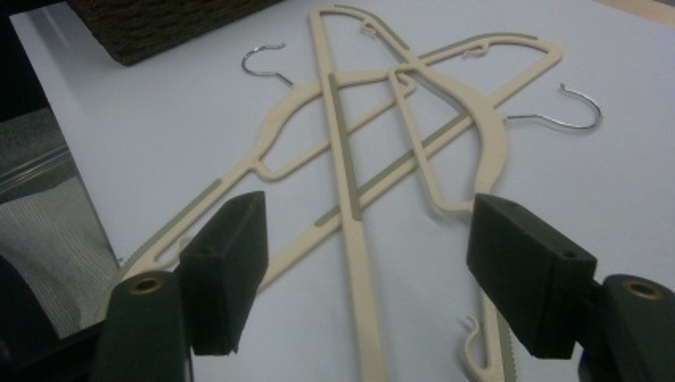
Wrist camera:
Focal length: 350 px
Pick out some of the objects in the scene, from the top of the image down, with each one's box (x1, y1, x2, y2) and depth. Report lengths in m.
beige plastic clothes hanger: [310, 6, 516, 380], 0.262 m
beige plastic clothes hanger: [261, 33, 562, 290], 0.256 m

